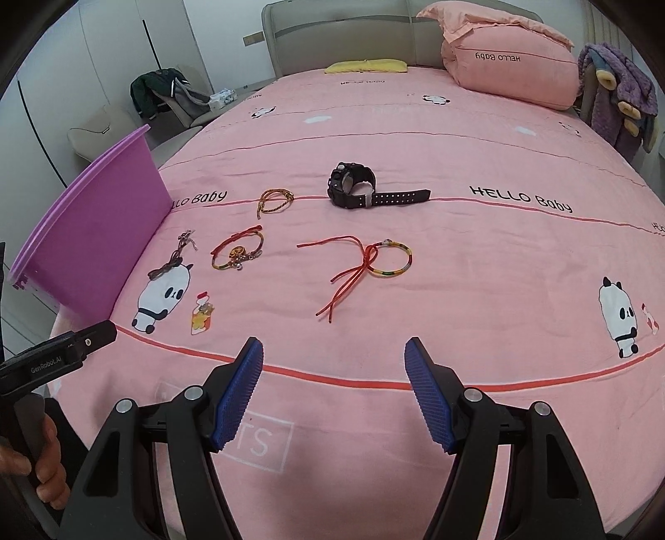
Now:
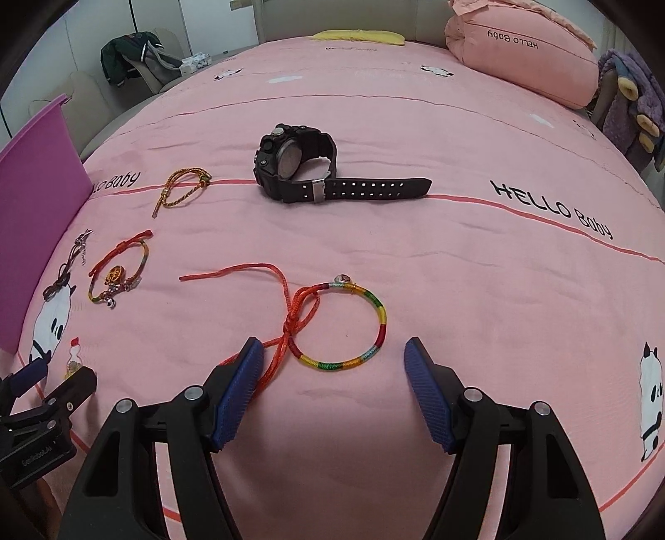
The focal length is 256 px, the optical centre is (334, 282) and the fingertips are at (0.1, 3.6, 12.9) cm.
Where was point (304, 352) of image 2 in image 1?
[375, 268]
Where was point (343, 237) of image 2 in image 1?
[385, 223]
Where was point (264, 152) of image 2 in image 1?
[335, 179]
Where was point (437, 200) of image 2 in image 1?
[435, 201]
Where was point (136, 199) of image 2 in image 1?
[233, 209]
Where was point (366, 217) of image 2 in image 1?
[395, 213]
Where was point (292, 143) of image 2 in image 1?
[348, 173]
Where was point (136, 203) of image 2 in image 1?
[235, 211]
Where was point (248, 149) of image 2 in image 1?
[314, 177]
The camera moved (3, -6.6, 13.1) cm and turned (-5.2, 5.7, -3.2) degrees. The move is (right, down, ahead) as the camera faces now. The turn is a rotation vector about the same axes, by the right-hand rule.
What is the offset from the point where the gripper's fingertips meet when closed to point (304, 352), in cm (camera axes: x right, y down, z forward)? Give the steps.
Match in image 1: (375, 268)
Lens distortion: small
Without the rotation = (375, 268) rotated by (5.2, -5.7, 3.2) degrees = (351, 246)
Parallax in y = 246 - 352 = -106 px
Pixels from centre = 246 - 282 = -36 px
Depth = (focal length × move down - pixels from centre × move ahead) / parallax = (256 × (-6.6) - (-36) × 13.1) / (-106) = (-1689.6 - (-471.6)) / (-106) = -1218 / (-106) = 11.5 cm
Right of the camera = (x - centre x) × depth / focal length = (304 - 334) × 11.5 / 256 = -1.3 cm
Down from the camera = (y - centre y) × depth / focal length = (352 - 282) × 11.5 / 256 = 3.1 cm
Offset = (right, down, depth) - fingertips = (-1.3, 3.1, 11.5) - (0.1, 3.6, 12.9) = (-1.4, -0.5, -1.4) cm
Between the fingers? yes
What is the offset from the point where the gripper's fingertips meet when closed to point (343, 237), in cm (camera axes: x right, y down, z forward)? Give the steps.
Match in image 1: (385, 223)
Lens distortion: too large to triangulate
Depth by eye ≈ 15.7 cm
Right of the camera = (x - centre x) × depth / focal length = (343 - 334) × 15.7 / 256 = 0.6 cm
Down from the camera = (y - centre y) × depth / focal length = (237 - 282) × 15.7 / 256 = -2.8 cm
Offset = (right, down, depth) - fingertips = (0.6, -2.8, 15.7) - (0.1, 3.6, 12.9) = (0.5, -6.4, 2.8) cm
Between the fingers? no
